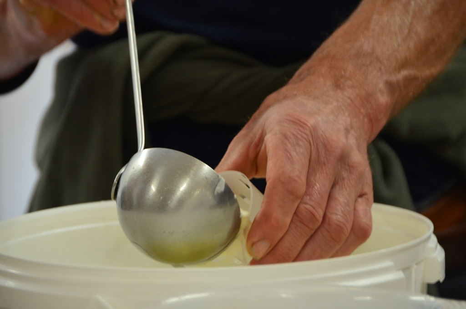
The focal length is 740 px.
Input: Depth reading at the spot at (316, 129)? No need to be exact. Answer in a sentence.
Output: Along the camera's viewing axis, the spot at (316, 129) is 54 cm out.
Input: camera distance: the ladle bowl at (175, 207) less than the spot at (416, 2)?
Output: yes
Input: The ladle bowl at (175, 207) to the spot at (416, 2), how far? No need to be exact. Answer in a sentence.
Output: Taking depth into account, the ladle bowl at (175, 207) and the spot at (416, 2) are 31 cm apart.
Input: Let me check the distance from the spot at (288, 218) to the spot at (450, 105). No need to be exact. Answer in a sentence.
Output: Measured in 3D, the distance from the spot at (288, 218) to the spot at (450, 105) is 29 cm.
Input: What's the distance from my viewpoint to the spot at (288, 218)? No need to be exact. Tell me briefly.
Output: The spot at (288, 218) sits 52 cm from the camera.
Input: Depth reading at the spot at (450, 105)? No need to be exact. Tell me briefly.
Output: The depth at the spot at (450, 105) is 73 cm.
